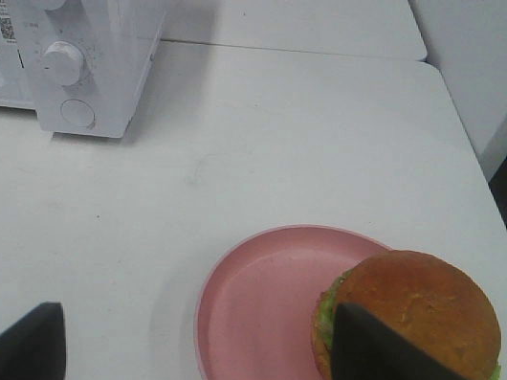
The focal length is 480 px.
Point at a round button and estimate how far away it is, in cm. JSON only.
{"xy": [61, 59], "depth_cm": 44.2}
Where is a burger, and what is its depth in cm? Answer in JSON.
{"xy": [421, 296], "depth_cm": 29.7}
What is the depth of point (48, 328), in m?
0.103
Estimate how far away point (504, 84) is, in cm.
51.6
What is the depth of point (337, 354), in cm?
11.7
